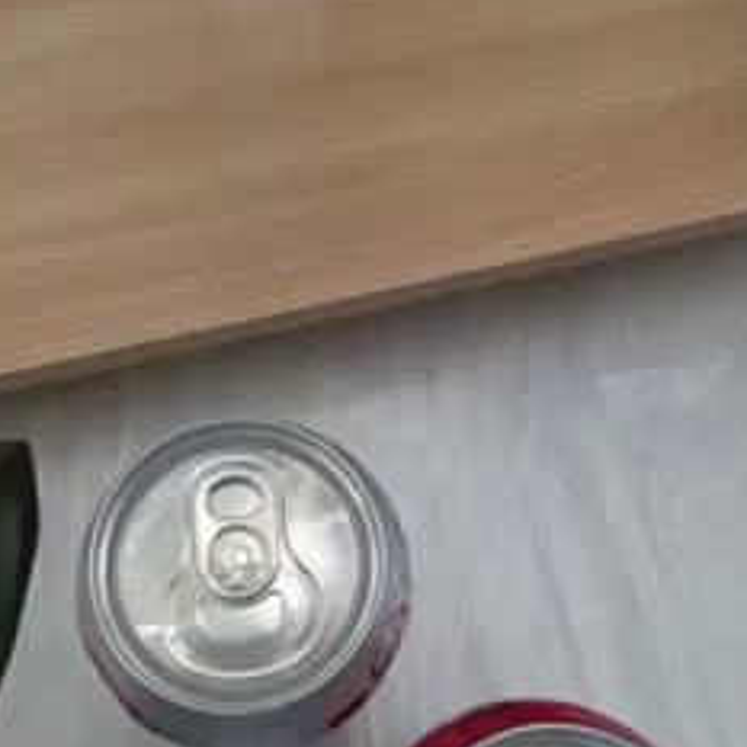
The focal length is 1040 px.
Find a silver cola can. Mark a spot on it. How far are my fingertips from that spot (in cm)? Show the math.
Where the fingertips would meet: pixel (412, 502), depth ~ 10.9 cm
Silver cola can: pixel (242, 553), depth ~ 18.9 cm
Ahead = object depth - fingertip depth = 18.9 - 10.9 = 8.0 cm
Right of the fingertips ~ -2.3 cm
Down from the fingertips ~ 2.3 cm
Distance = sqrt(ahead**2 + right**2 + down**2) = sqrt(8.0**2 + (-2.3)**2 + 2.3**2) = 8.6 cm
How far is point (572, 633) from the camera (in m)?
0.30
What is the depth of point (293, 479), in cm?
19.8
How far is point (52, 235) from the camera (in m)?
0.30
